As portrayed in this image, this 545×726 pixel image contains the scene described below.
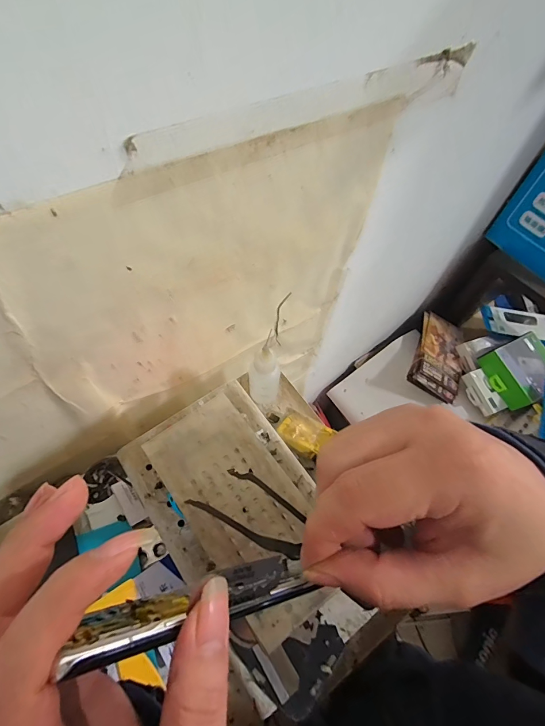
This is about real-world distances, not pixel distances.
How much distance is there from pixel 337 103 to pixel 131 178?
194mm

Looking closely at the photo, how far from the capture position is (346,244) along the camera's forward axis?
49.4cm

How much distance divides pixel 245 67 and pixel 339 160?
14.4 cm

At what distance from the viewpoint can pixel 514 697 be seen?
0.279 m

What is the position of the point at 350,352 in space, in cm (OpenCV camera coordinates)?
(20.2, -2.8, 94.9)

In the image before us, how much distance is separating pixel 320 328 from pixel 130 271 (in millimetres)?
404

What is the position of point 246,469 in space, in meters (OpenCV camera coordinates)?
(-0.020, 0.083, 0.281)

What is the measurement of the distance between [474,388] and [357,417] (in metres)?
0.278

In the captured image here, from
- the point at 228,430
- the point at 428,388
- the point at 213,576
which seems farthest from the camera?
the point at 428,388

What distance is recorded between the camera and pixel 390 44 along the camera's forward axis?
0.312m

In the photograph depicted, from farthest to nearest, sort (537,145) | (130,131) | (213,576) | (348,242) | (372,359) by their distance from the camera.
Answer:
(372,359), (537,145), (348,242), (130,131), (213,576)

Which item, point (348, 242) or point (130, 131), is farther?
point (348, 242)

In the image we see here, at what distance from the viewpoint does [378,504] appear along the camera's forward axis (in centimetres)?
13.9

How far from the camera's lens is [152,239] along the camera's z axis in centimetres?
30.5

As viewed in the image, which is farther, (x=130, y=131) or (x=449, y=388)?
(x=449, y=388)

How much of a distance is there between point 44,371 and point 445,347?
2.870 feet

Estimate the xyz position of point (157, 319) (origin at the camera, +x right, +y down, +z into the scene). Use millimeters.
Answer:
(-122, -46, 383)

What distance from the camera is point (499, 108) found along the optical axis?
19.43 inches

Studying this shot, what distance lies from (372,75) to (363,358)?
2.324ft

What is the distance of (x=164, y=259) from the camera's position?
330mm

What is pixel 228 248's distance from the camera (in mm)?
369

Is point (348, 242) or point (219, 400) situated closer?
point (219, 400)

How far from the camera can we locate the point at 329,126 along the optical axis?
335 millimetres
